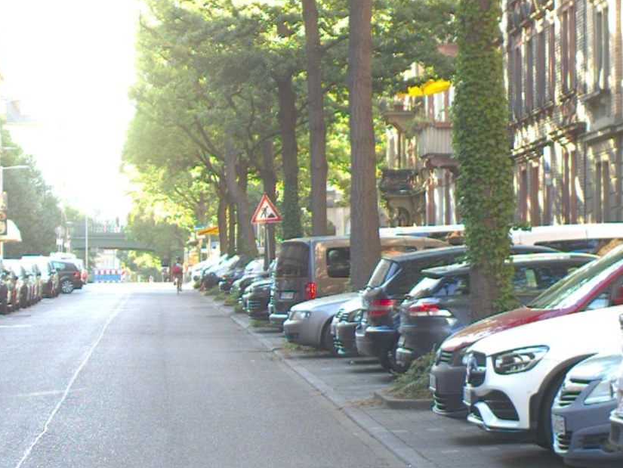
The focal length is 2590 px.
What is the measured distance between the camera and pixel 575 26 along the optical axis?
68.3 meters

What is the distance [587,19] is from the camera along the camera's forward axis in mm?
65347

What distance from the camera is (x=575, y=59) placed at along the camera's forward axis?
68.3m

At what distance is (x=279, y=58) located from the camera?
63054mm

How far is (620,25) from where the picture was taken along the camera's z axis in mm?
60726

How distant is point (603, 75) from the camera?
2474 inches

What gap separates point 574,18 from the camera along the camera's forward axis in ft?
223

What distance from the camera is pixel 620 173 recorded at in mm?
60576

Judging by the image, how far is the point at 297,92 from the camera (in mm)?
70570
